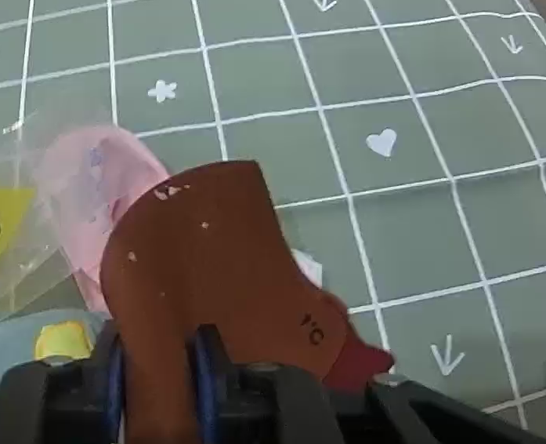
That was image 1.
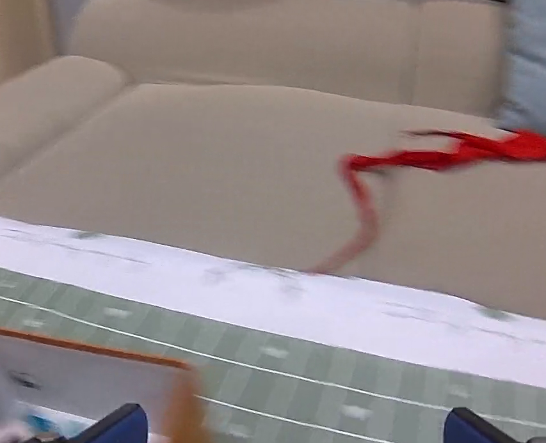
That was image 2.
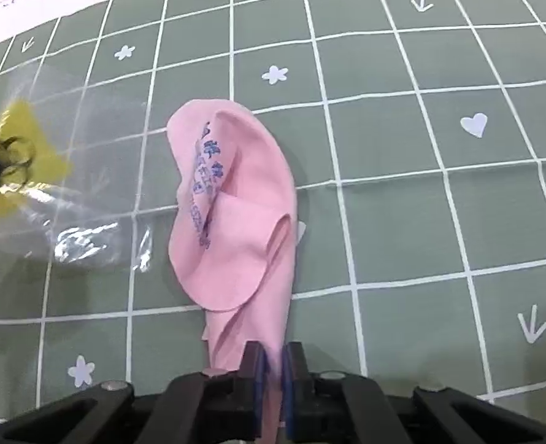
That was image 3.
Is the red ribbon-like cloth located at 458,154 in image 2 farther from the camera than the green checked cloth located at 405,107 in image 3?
yes

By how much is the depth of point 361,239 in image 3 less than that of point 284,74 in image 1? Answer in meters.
0.090 m

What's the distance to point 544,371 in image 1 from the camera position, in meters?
0.204 m

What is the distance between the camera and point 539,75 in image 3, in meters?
0.206 m

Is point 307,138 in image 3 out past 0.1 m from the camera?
yes

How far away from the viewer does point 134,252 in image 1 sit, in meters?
0.148 m

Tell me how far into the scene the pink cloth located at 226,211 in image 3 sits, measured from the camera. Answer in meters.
0.185 m

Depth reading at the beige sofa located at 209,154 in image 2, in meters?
0.816 m

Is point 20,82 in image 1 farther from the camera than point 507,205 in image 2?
no

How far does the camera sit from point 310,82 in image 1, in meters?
0.269 m

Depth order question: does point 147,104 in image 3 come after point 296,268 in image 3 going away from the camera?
yes

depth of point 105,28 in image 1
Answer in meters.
0.287 m

